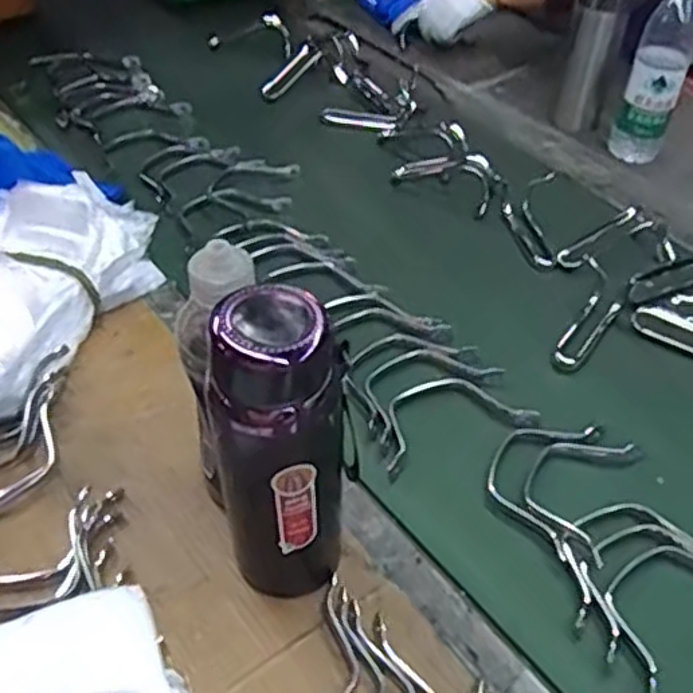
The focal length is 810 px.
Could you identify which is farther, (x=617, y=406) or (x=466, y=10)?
(x=466, y=10)

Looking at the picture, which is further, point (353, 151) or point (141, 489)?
point (353, 151)

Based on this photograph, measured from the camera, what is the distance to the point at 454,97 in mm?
1144

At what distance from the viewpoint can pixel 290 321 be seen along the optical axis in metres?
0.427

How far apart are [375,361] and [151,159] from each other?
0.444m

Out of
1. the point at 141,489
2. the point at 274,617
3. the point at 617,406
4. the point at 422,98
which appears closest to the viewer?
the point at 274,617

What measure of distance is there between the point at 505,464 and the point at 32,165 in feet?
1.936

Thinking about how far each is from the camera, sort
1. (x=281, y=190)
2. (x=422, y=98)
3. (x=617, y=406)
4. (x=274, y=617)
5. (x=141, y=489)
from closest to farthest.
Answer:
(x=274, y=617)
(x=141, y=489)
(x=617, y=406)
(x=281, y=190)
(x=422, y=98)

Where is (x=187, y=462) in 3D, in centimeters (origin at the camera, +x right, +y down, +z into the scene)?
(-12.9, 9.4, 65.2)

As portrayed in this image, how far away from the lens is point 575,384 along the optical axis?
0.729 m

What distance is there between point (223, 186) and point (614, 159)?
49.6 cm

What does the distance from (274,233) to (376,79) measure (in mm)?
433

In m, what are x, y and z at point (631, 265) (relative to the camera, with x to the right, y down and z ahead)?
(0.304, -0.086, 0.867)

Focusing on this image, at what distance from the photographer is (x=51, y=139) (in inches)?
40.90

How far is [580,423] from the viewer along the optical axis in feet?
2.275

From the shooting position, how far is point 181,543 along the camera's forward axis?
1.985 ft

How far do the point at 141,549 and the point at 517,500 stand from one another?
0.290m

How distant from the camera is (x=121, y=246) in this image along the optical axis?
2.495 ft

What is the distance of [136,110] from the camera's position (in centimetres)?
108.3

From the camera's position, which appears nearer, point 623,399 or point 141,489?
point 141,489

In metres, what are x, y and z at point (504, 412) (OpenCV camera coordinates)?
(0.136, 0.057, 0.696)

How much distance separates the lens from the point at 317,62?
44.63 inches

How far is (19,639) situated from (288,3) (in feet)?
3.869
